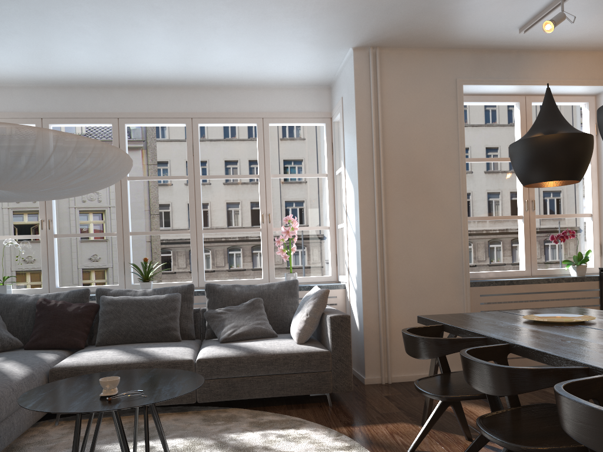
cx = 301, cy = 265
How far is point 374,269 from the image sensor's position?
4.34 metres

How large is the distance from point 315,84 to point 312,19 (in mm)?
1401

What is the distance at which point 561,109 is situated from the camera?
1907 inches

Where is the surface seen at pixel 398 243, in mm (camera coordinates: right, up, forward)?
(811, 183, 4362)

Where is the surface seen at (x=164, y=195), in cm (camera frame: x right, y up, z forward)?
(-1567, 802, 5961)

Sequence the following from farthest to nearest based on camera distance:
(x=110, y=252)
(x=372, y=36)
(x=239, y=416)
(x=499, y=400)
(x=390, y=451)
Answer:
(x=110, y=252) → (x=372, y=36) → (x=239, y=416) → (x=390, y=451) → (x=499, y=400)

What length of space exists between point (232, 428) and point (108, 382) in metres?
1.13

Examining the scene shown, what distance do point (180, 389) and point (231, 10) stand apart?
2603 millimetres

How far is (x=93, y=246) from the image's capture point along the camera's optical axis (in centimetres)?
5852

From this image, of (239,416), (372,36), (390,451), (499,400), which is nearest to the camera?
(499,400)

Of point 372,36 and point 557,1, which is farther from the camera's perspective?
point 372,36

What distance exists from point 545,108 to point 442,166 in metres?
1.66

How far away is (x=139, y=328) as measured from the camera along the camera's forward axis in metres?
4.15

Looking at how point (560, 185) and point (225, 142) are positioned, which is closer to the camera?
point (560, 185)

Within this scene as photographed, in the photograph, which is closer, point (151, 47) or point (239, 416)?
point (239, 416)

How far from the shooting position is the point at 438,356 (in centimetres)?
242

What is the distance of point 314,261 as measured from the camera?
190ft

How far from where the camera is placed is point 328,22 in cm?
382

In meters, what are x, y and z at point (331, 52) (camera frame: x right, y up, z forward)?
(0.25, 1.79, 4.36)

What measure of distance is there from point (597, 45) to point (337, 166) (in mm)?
11877

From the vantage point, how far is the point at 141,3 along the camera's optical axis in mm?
3433

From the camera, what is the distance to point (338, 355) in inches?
146

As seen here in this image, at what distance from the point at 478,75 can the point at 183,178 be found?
2.84 meters
